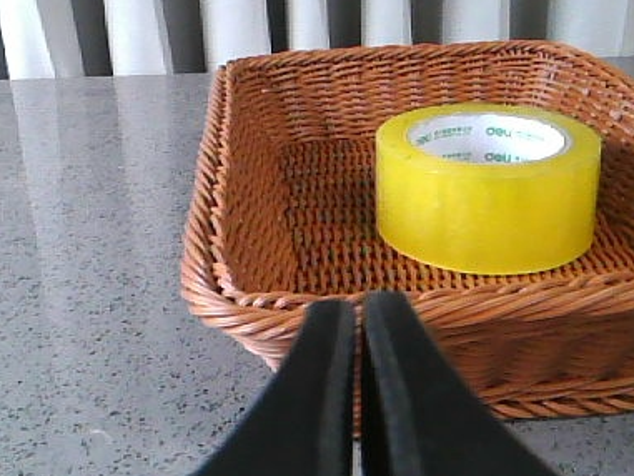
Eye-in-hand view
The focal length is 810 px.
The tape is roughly 10.4 cm across.
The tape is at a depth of 35.9 cm.
